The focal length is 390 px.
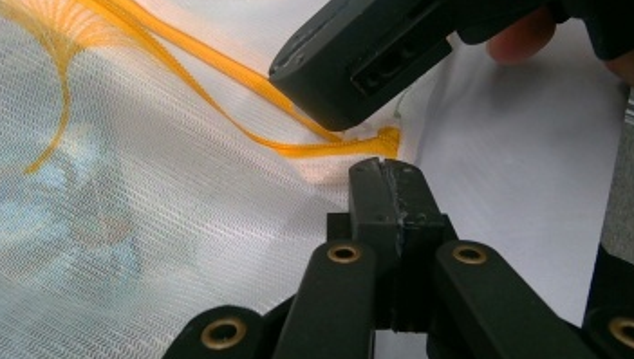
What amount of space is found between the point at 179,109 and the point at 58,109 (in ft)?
0.116

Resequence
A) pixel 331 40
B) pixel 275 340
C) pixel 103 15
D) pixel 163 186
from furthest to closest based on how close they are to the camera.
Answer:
pixel 103 15, pixel 163 186, pixel 331 40, pixel 275 340

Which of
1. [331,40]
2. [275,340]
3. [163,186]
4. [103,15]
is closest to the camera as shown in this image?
[275,340]

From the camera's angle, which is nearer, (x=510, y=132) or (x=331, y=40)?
(x=331, y=40)

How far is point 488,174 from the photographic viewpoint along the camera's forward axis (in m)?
0.116

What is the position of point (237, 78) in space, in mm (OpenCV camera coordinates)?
(-26, -34, 133)

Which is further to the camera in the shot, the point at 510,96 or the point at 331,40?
the point at 510,96

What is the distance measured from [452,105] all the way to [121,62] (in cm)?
11.0

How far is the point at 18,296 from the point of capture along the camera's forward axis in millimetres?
98

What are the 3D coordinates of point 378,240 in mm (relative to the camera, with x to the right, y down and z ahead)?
(12, 12, 75)

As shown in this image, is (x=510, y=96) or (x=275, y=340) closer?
(x=275, y=340)

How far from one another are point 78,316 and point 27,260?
0.067 feet

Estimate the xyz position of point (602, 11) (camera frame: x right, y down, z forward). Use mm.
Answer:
(60, -35, 78)

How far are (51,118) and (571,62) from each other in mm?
174

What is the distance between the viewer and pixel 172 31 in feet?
0.469

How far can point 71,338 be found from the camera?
0.094m

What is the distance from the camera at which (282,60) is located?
10.1 centimetres

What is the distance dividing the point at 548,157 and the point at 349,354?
0.102 metres

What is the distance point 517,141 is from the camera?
0.121 meters

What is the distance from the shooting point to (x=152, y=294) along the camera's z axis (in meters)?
0.099

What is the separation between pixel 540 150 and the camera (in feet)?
0.393

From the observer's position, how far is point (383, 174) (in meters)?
0.092
